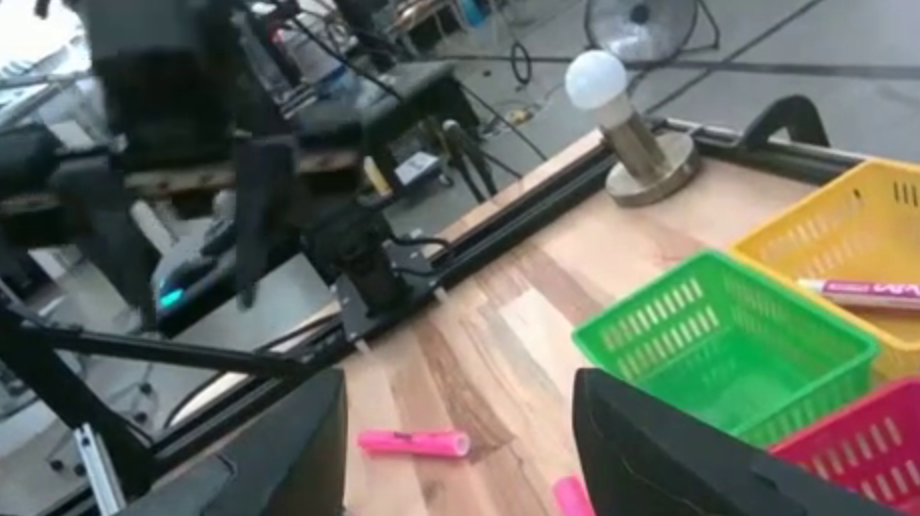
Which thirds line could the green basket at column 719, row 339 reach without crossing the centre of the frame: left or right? right
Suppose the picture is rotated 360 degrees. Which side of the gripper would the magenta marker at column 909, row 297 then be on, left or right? right
